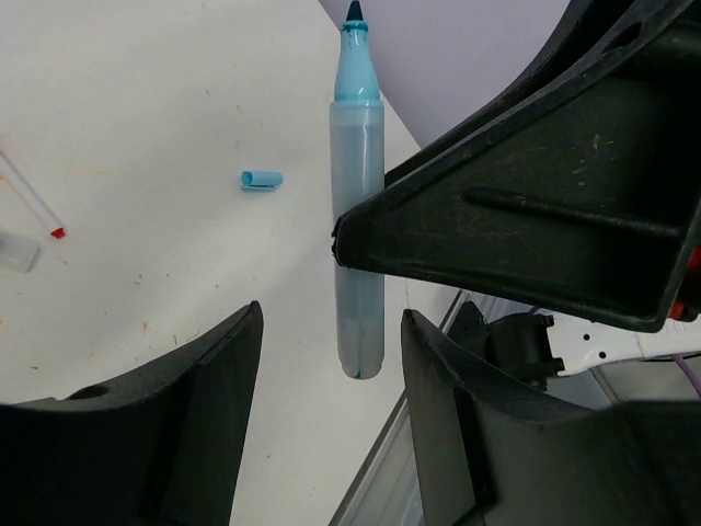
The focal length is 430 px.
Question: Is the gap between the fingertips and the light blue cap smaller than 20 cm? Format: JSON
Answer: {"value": false}

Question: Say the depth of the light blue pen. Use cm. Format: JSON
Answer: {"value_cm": 10.5}

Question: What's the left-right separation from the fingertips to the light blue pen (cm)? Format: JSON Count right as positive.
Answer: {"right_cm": 0.8}

